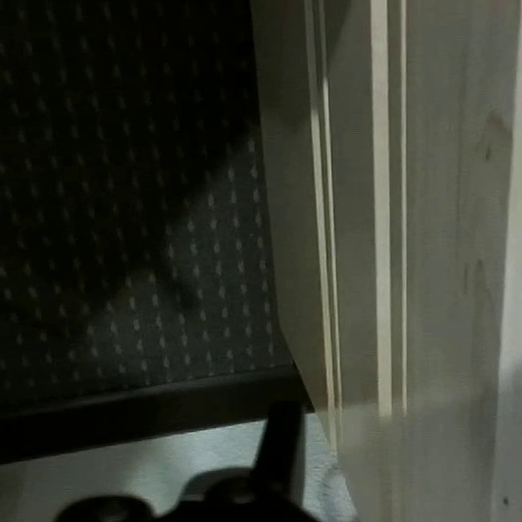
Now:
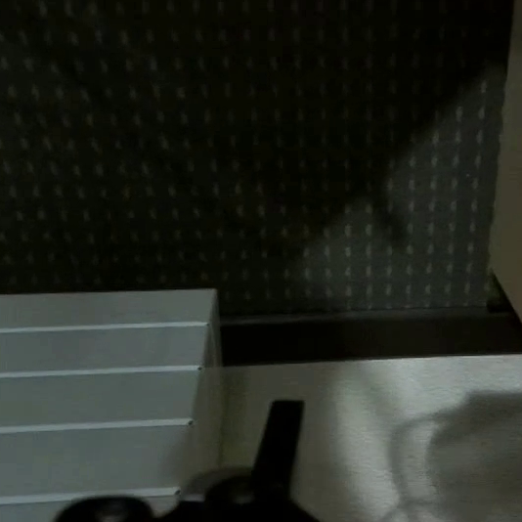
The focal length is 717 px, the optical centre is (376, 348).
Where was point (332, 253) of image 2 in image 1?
[120, 328]
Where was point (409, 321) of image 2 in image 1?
[213, 389]
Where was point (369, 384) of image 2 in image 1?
[164, 463]
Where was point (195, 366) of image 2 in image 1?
out of view
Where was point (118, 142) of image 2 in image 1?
out of view
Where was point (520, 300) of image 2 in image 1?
[299, 358]
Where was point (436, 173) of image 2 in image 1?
[217, 236]
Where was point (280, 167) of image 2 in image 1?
[46, 244]
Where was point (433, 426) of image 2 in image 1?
hidden
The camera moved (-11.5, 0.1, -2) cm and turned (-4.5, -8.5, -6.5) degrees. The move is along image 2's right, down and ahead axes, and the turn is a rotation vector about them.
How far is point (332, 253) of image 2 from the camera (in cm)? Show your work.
In image 1: (120, 328)
Lens distortion: small
Without the rotation = (120, 328) rotated by (4.5, 8.5, 6.5) degrees = (240, 251)
Disparity in x = 240 - 332 = -92 px
Pixels from centre = 240 - 376 = -136 px
Depth = (focal length * move right - pixels from centre * move ahead) / disparity = (717 * (-11.5) - (-136) * (-2)) / (-92) = (-8245.5 - 272) / (-92) = -8517.5 / (-92) = 92.6 cm
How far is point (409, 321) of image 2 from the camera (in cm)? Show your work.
In image 1: (213, 389)
Lens distortion: small
Without the rotation = (213, 389) rotated by (4.5, 8.5, 6.5) degrees = (322, 320)
Disparity in x = 322 - 409 = -87 px
Pixels from centre = 322 - 376 = -54 px
Depth = (focal length * move right - pixels from centre * move ahead) / disparity = (717 * (-11.5) - (-54) * (-2)) / (-87) = (-8245.5 - 108) / (-87) = -8353.5 / (-87) = 96.0 cm
